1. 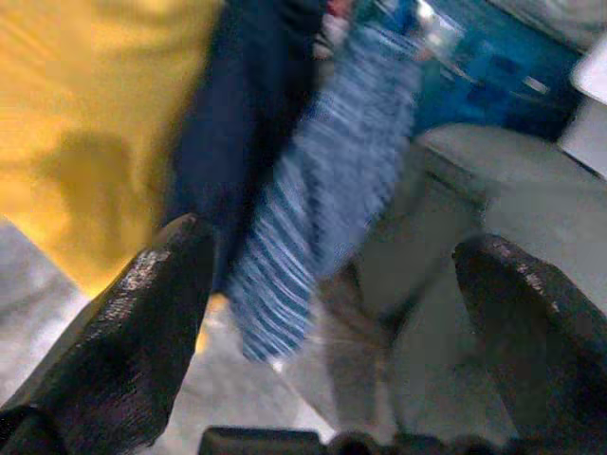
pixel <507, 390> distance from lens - 3.2in
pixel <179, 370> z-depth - 3.1in
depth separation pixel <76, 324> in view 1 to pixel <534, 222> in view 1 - 16.6in
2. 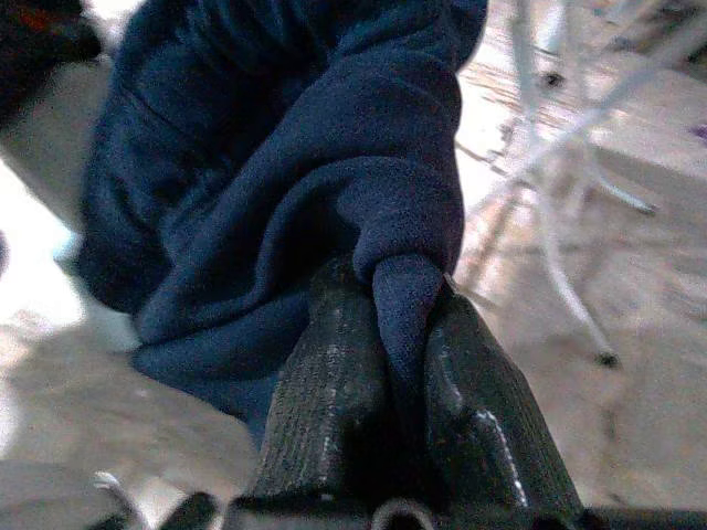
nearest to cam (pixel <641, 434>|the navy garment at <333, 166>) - the navy garment at <333, 166>
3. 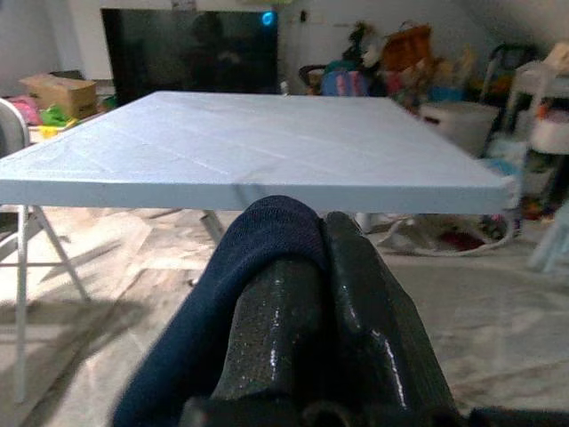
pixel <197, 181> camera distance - 17.4in
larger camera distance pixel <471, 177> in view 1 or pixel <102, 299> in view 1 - pixel <471, 177> in view 1
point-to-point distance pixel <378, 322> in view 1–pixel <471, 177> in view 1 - 18.7in
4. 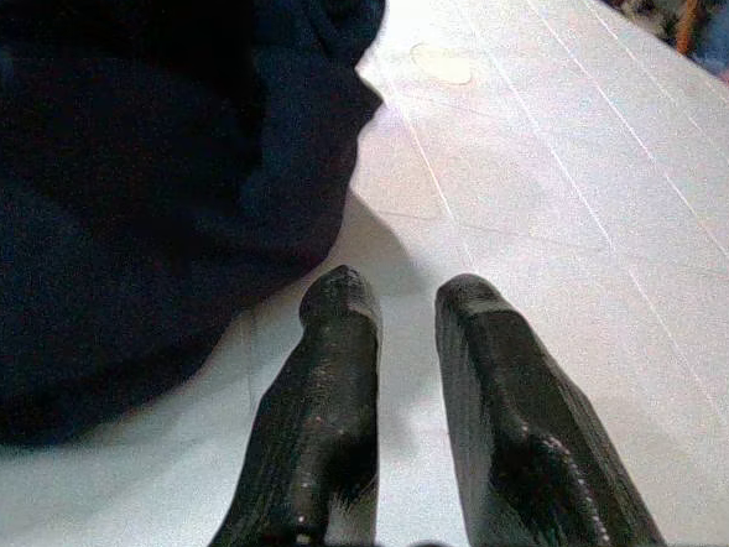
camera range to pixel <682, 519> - 7.5in
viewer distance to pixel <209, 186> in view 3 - 17.3in
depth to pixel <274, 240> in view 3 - 2.7in
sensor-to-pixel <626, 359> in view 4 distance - 9.0in
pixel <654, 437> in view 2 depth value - 30.7in
